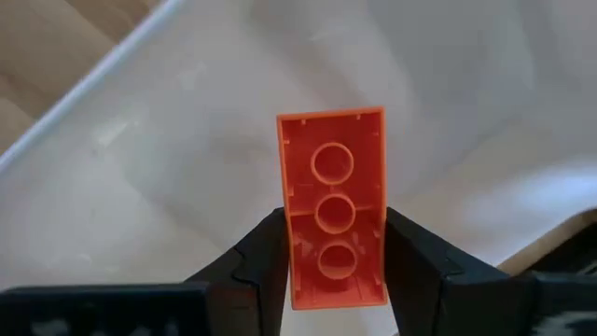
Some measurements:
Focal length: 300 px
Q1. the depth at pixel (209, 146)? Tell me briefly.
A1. 5.2 inches from the camera.

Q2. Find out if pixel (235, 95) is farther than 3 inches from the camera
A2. Yes.

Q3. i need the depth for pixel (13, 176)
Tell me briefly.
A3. Estimated at 4.9 inches.

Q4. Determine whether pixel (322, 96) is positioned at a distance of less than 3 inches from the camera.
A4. No.

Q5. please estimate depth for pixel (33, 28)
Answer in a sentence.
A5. It's about 4.1 inches away.

